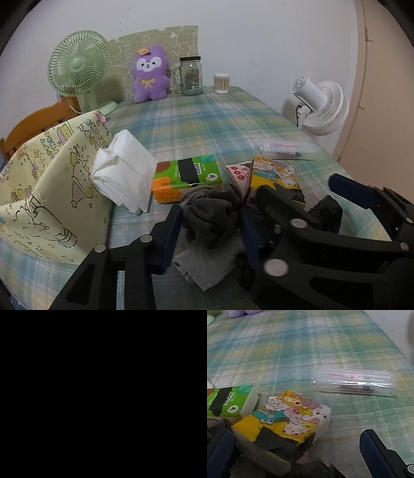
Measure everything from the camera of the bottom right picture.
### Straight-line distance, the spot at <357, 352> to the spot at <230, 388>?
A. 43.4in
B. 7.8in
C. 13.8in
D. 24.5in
B

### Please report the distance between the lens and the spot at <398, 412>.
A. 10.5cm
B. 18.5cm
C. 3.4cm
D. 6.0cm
B

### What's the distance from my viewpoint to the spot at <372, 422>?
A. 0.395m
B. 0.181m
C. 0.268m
B

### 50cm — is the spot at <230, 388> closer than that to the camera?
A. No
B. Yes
B

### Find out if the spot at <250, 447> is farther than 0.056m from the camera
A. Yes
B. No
A

